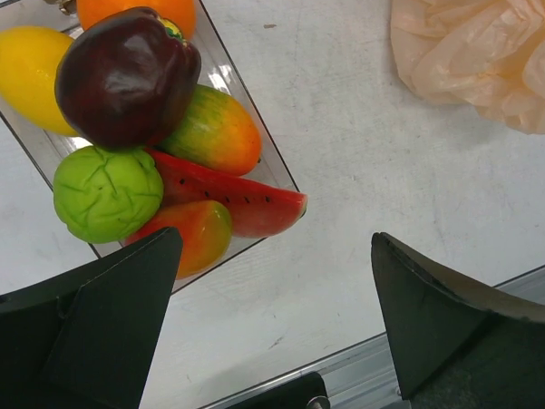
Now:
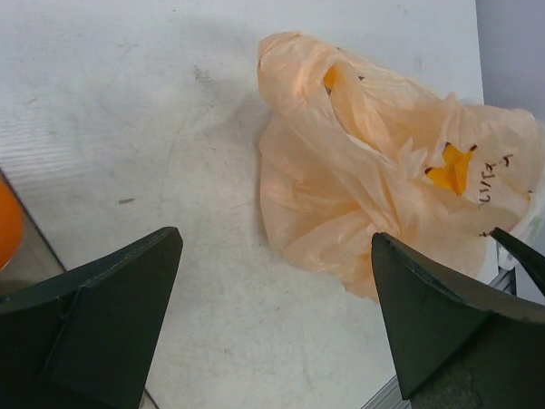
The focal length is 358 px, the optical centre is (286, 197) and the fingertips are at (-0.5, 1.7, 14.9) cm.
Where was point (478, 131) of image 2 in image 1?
out of view
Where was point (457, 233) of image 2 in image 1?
out of view
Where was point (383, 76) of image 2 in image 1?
out of view
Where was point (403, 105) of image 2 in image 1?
out of view
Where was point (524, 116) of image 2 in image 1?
out of view
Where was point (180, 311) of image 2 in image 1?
[314, 131]
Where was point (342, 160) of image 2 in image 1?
out of view
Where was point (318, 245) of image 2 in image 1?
[447, 53]
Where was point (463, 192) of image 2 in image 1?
out of view
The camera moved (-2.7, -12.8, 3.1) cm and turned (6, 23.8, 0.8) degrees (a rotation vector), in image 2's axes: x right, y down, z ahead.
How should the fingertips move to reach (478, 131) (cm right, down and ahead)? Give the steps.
Same point in image 1: out of view, so can't triangulate
Estimated depth ≈ 22.1 cm
Right of the camera = (x - centre x) × depth / focal length = (478 - 286) × 22.1 / 358 = 11.9 cm
Down from the camera = (y - centre y) × depth / focal length = (131 - 197) × 22.1 / 358 = -4.1 cm
Offset = (right, down, depth) - fingertips = (11.9, -4.1, 22.1) - (-0.5, 1.7, 14.9) = (12.4, -5.8, 7.2) cm
Between the fingers? no
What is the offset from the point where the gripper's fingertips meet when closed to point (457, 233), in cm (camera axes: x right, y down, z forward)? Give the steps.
Same point in image 1: out of view, so can't triangulate
Estimated depth ≈ 26.9 cm
Right of the camera ≈ 13.0 cm
Down from the camera ≈ 2.7 cm
Offset = (right, down, depth) - fingertips = (13.0, 2.7, 26.9) - (-0.5, 1.7, 14.9) = (13.5, 1.0, 12.0) cm
Between the fingers? no
